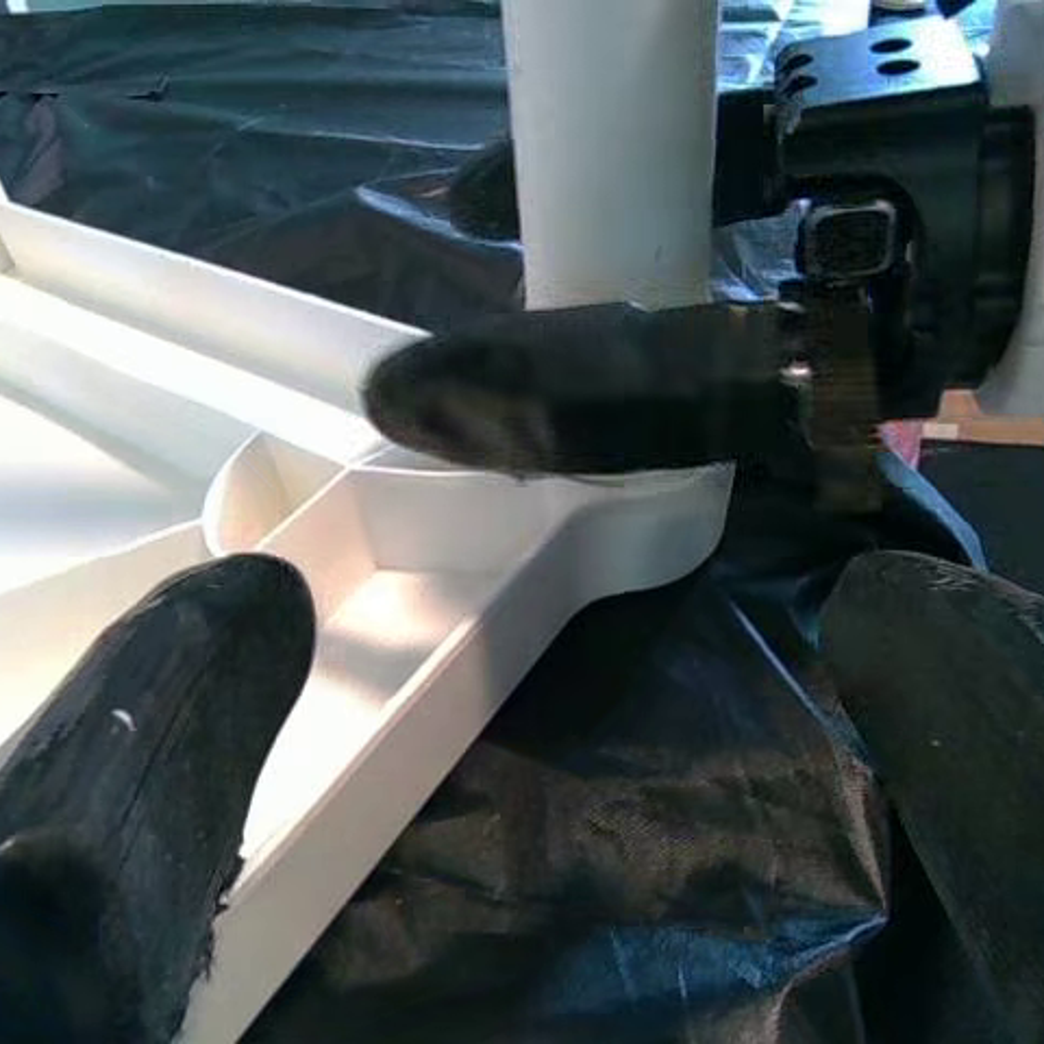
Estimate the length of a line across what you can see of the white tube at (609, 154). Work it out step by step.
True span ≈ 3.2 cm
Opposite edges: (516, 154), (712, 154)
Apparent span = 712 - 516 = 196 px
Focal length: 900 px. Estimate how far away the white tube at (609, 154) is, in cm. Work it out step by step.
Distance from the camera = focal length × true span / apparent span = 900 × 3.2 / 196 = 14.7 cm
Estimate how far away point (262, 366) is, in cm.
24.9
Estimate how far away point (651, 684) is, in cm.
17.1
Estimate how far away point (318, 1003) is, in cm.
14.0
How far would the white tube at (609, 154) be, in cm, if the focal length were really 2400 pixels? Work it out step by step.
Distance from the camera = focal length × true span / apparent span = 2400 × 3.2 / 196 = 39.2 cm
